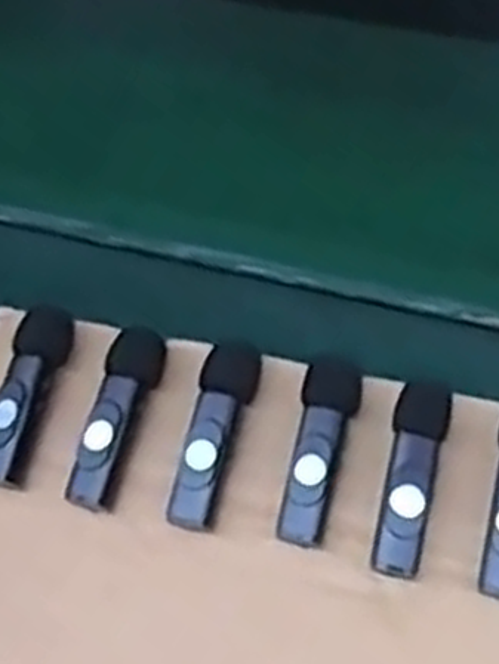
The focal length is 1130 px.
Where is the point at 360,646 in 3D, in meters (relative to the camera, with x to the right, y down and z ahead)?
(0.035, 0.099, 0.364)

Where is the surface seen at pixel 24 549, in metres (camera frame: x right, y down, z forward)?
(-0.074, 0.072, 0.394)

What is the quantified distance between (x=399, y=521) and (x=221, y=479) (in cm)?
6.2

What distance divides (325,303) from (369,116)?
0.111m

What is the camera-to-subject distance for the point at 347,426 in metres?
0.385

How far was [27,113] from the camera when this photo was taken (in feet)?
1.910

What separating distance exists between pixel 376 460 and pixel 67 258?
191 mm

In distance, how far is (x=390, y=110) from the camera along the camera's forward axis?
531 millimetres

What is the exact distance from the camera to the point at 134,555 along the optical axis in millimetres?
387

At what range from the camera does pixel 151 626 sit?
0.377 m

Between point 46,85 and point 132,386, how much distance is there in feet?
0.777

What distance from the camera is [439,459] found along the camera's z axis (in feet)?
1.229

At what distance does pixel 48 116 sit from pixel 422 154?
0.191 metres

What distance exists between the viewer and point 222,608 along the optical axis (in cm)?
37.6

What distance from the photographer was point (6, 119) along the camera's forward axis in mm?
589

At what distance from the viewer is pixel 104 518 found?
393 millimetres

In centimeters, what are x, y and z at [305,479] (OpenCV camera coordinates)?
(1.9, 4.8, 37.4)

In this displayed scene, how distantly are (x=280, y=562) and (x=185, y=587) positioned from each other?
0.104 ft
